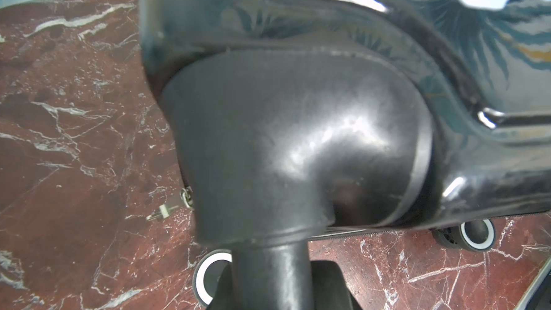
Q: How far across, left or right, is the wheel at (x=475, y=233) from the jaws (cm)?
A: 26.2 cm to the right
